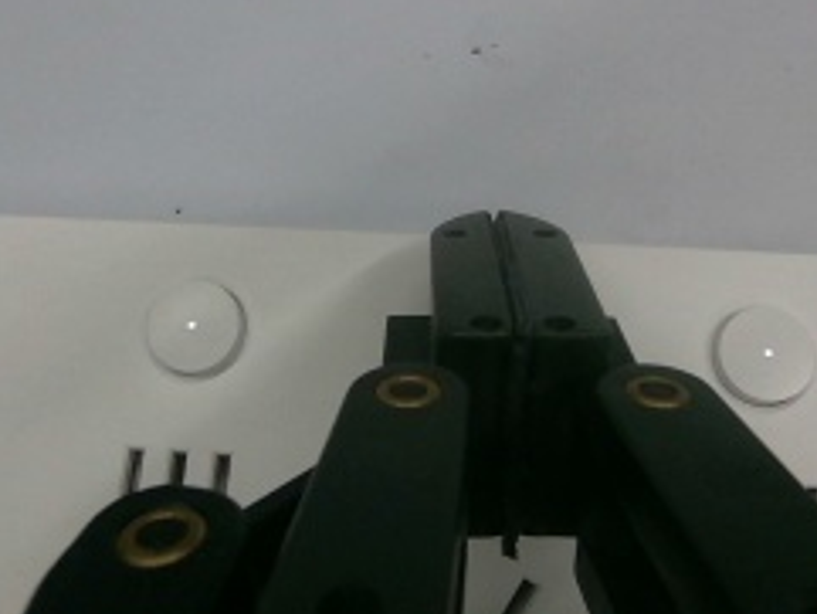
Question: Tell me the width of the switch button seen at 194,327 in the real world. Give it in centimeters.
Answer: 1.4 cm

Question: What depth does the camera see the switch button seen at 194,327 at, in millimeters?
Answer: 111 mm

